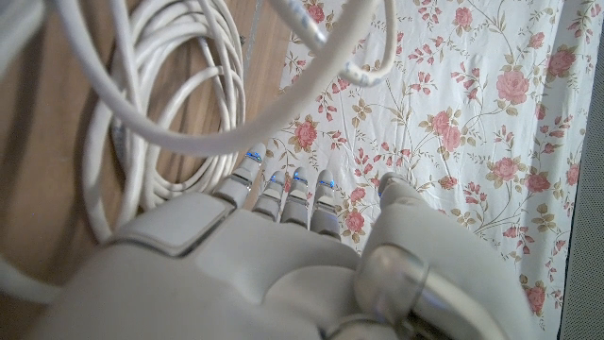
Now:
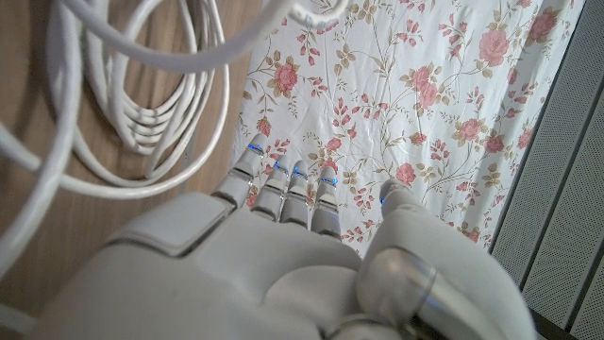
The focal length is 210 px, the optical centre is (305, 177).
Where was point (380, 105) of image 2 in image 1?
[402, 151]
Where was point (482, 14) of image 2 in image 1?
[493, 59]
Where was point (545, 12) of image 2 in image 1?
[560, 50]
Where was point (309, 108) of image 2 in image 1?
[329, 160]
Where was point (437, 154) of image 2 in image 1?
[472, 197]
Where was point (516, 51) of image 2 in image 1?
[538, 88]
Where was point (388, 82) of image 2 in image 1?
[407, 129]
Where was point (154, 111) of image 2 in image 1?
[182, 185]
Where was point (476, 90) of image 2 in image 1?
[503, 128]
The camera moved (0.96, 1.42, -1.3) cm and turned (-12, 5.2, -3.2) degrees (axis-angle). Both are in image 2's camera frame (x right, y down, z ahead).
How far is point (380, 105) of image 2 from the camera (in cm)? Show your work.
In image 1: (402, 151)
Lens distortion: small
Corrected for the turn = (402, 151) rotated by (12, -5.2, 3.2) degrees = (386, 111)
Shift in x = 386 - 380 = 6 px, too small to triangulate
Depth ≈ 56.7 cm
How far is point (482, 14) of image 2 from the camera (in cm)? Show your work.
In image 1: (493, 59)
Lens distortion: small, but non-square pixels can throw off triangulation
Depth ≈ 54.9 cm
